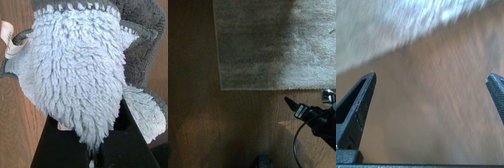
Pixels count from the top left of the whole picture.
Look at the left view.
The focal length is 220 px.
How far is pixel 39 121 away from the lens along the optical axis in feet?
1.773

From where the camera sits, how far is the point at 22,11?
0.421m

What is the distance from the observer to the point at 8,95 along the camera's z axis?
1.648ft

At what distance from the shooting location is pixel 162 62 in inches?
19.47

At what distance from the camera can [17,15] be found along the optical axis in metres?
0.423

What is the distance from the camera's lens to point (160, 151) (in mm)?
502

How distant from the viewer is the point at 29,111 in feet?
1.726

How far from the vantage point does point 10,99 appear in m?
0.507

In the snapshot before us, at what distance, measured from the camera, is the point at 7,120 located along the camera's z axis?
0.533 metres
